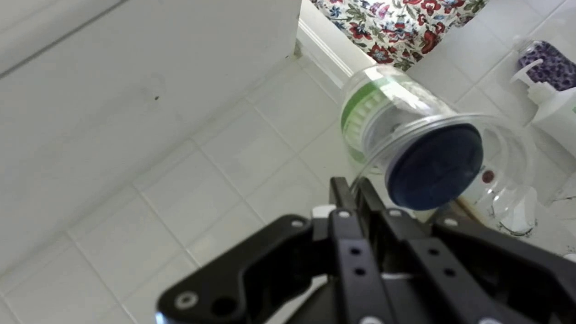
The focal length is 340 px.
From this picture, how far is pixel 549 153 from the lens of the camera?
589mm

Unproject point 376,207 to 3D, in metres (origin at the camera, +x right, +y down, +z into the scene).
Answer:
(0.036, 0.019, 0.137)

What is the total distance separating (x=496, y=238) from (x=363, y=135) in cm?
8.3

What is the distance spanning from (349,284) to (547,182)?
653 mm

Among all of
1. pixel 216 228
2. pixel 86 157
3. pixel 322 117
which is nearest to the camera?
pixel 86 157

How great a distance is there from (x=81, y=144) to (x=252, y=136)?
24.6cm

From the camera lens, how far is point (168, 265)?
48.2 cm

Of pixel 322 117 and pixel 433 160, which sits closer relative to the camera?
pixel 433 160

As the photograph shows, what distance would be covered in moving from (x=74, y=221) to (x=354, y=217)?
489mm

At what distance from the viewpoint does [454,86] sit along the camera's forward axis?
0.606 m

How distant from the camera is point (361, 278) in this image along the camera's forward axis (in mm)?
85

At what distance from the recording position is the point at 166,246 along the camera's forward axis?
488 millimetres

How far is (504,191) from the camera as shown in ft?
0.990

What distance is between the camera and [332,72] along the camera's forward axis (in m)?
0.574

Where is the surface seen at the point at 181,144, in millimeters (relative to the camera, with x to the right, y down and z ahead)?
(-167, -28, 529)

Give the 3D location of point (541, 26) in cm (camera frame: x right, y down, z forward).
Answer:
(50.6, -27.1, 66.4)

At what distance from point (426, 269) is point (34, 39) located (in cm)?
28.4

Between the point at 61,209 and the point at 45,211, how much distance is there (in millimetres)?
24

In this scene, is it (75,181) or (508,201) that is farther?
(75,181)

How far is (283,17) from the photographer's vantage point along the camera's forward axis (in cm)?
45.9

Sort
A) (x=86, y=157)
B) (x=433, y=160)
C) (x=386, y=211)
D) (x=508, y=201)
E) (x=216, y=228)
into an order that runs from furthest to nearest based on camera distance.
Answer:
(x=216, y=228) > (x=86, y=157) > (x=508, y=201) > (x=433, y=160) > (x=386, y=211)

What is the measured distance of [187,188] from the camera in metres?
0.512

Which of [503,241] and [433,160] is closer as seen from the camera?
[503,241]
